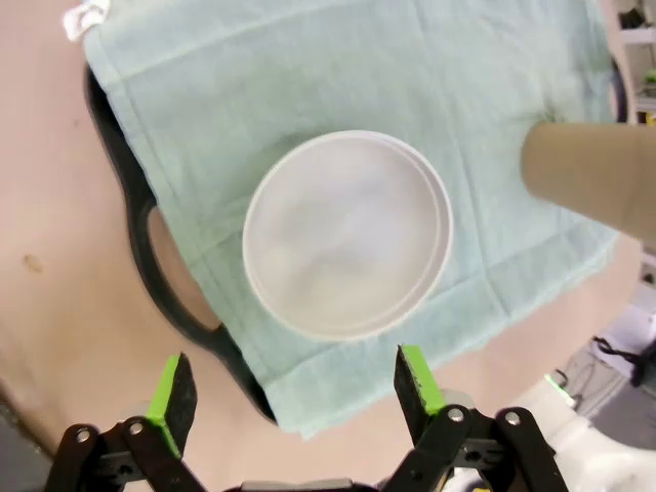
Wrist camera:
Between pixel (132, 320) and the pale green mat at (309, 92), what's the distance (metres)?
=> Measured in 3D, the distance from pixel (132, 320) to the pale green mat at (309, 92) is 0.185 metres.
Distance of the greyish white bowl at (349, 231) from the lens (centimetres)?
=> In camera coordinates, the greyish white bowl at (349, 231) has a depth of 22.5 centimetres.
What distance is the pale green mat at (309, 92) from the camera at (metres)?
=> The pale green mat at (309, 92) has a depth from the camera of 0.203 metres.
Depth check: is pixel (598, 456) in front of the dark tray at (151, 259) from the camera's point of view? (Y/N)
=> N.
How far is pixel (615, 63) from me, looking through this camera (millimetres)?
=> The camera sees pixel (615, 63) at a depth of 232 millimetres.
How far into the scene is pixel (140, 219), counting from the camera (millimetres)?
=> The camera is separated from pixel (140, 219) by 183 millimetres.
